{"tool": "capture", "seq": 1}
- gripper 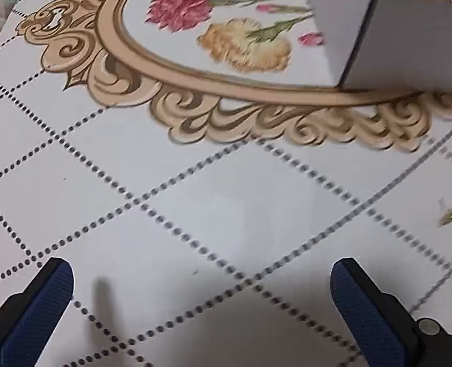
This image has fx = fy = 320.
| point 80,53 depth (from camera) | 0.17 meters. |
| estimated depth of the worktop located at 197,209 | 0.14 meters. |
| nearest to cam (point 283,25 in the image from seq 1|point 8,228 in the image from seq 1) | Point 8,228 in the image from seq 1. |
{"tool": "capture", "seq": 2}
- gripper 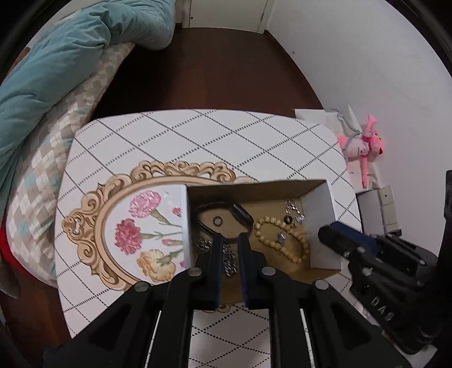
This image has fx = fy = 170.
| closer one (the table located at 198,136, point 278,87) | The table located at 198,136. |
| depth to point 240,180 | 0.26 meters. |
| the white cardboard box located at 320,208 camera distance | 0.21 meters. |
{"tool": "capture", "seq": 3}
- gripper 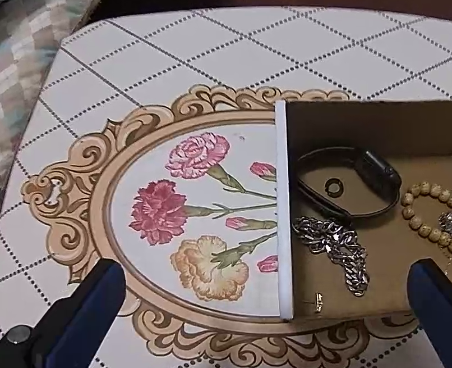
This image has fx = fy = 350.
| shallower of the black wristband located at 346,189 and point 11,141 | The black wristband located at 346,189. |
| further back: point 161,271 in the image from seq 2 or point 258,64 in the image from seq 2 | Point 258,64 in the image from seq 2. |
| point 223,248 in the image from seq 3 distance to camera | 0.23 meters. |
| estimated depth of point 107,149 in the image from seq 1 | 0.15 meters. |
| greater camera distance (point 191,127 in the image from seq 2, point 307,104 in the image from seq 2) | Point 307,104 in the image from seq 2. |
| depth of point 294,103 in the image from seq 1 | 0.16 meters. |
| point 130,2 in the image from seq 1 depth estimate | 0.19 meters. |
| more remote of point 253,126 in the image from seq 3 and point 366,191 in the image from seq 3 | Point 253,126 in the image from seq 3. |
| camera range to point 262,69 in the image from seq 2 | 1.07 meters. |
